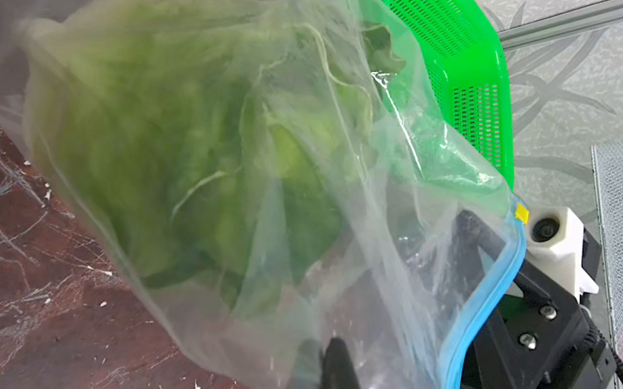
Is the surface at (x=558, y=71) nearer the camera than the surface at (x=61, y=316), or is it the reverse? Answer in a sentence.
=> Between the surface at (x=558, y=71) and the surface at (x=61, y=316), the lens is nearest to the surface at (x=61, y=316).
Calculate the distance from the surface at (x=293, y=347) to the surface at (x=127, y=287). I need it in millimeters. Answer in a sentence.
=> The actual distance between the surface at (x=293, y=347) and the surface at (x=127, y=287) is close to 209 mm.
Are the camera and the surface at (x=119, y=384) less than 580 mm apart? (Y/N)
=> Y
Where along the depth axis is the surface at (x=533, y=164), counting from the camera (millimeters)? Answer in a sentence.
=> In camera coordinates, the surface at (x=533, y=164) has a depth of 754 mm.
